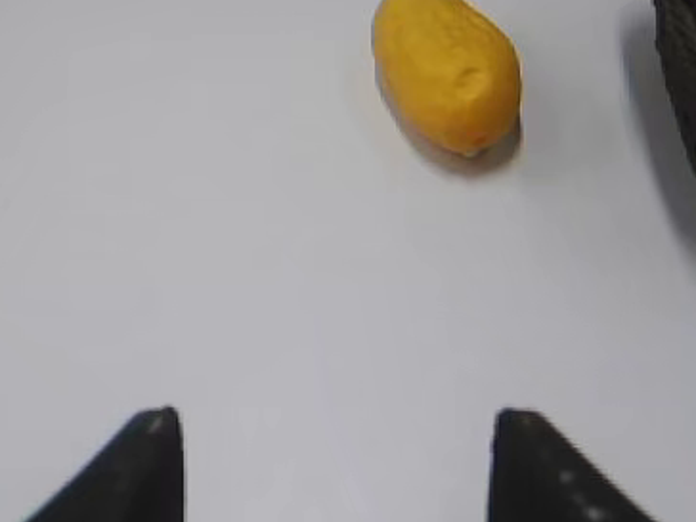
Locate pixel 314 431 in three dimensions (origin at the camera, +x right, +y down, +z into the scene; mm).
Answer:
(-13, 68, 378)

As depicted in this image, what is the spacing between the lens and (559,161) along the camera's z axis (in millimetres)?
465

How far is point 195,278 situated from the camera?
0.42 m

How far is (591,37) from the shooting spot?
20.56 inches

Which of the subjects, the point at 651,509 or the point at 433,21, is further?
the point at 433,21

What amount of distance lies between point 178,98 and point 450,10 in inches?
5.94

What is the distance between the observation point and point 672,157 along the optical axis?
1.523 feet

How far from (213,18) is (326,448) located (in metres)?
0.28

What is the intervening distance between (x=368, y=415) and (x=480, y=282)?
8.4 cm

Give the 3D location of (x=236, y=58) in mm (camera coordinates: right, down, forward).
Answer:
(-63, -113, 519)

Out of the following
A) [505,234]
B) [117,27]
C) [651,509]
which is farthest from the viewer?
[117,27]

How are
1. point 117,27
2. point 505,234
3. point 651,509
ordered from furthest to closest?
1. point 117,27
2. point 505,234
3. point 651,509

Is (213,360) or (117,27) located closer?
(213,360)

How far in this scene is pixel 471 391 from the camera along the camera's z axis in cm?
38.8

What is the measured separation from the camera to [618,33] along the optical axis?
524 mm

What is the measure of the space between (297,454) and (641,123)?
24.8 centimetres

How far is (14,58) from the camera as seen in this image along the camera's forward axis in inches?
20.60

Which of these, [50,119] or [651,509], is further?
[50,119]

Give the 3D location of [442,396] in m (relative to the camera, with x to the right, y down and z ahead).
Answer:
(0.038, 0.055, 0.386)

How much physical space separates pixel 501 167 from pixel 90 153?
0.682 feet

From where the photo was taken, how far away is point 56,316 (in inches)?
16.30

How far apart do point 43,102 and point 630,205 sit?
0.31m

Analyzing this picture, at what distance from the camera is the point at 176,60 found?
51.9 centimetres
